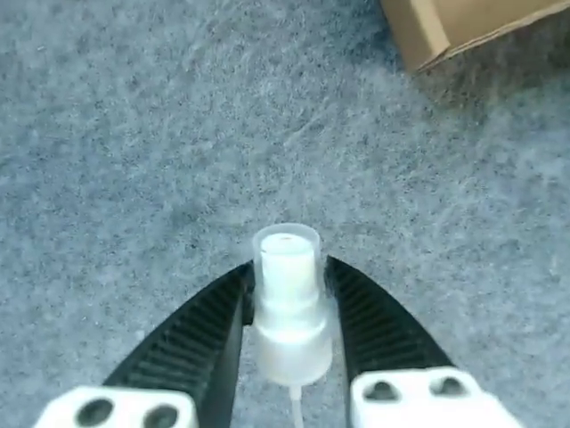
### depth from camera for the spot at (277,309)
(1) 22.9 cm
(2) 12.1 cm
2

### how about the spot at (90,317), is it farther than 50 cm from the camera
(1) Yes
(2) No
2

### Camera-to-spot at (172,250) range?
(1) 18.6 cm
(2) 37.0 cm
1

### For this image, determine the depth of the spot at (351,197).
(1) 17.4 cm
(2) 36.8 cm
1

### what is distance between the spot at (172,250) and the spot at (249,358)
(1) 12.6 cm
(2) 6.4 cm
2

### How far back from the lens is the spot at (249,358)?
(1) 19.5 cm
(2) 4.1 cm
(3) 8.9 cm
1

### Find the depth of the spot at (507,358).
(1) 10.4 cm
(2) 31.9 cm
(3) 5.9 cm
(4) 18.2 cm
4

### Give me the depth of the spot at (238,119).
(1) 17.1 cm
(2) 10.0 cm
1

